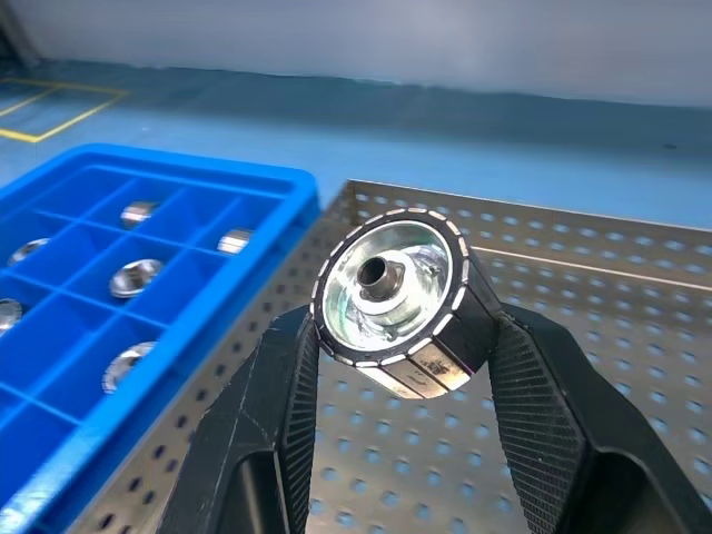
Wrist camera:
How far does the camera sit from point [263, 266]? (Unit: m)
0.261
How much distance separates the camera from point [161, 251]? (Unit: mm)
304
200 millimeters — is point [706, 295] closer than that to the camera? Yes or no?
No.
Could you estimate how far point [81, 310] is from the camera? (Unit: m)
0.277
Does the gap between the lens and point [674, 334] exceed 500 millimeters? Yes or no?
No.
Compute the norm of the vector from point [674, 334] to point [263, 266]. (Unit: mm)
241
